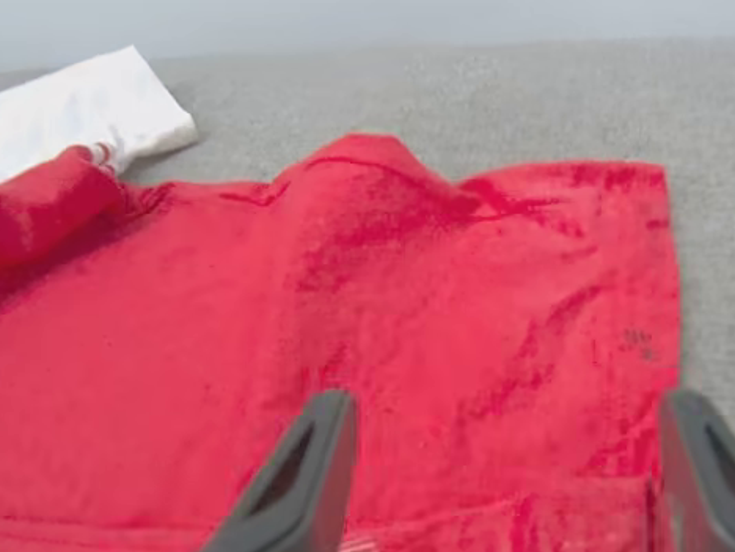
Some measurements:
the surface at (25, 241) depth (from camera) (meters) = 0.278
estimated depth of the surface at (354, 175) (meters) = 0.252
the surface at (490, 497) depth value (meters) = 0.177
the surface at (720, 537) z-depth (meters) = 0.074
